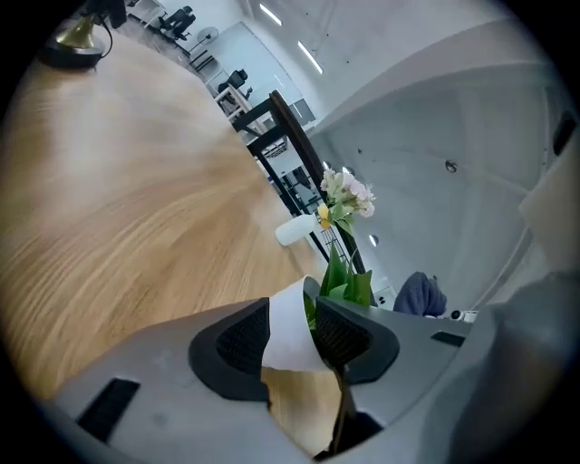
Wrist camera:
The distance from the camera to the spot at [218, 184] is 24.7 cm.
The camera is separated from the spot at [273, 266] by 29.2 cm.
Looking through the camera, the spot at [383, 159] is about 309.4 cm away.
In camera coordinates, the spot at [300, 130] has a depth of 54.9 cm.
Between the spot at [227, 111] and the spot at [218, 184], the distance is 438.9 cm.
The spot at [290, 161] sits 614.9 cm from the camera.
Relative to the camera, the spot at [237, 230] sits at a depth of 24.1 cm.
